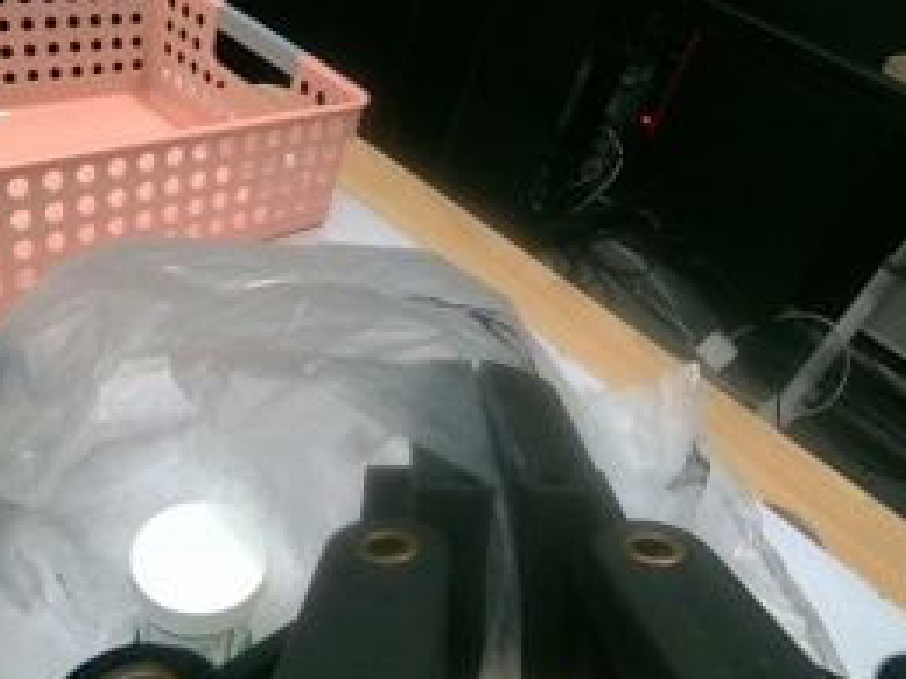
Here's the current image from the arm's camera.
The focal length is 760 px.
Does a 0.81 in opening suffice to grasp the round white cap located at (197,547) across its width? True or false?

False

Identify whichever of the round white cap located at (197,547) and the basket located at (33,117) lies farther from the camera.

The basket

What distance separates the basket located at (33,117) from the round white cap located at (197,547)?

Around 38.8 cm

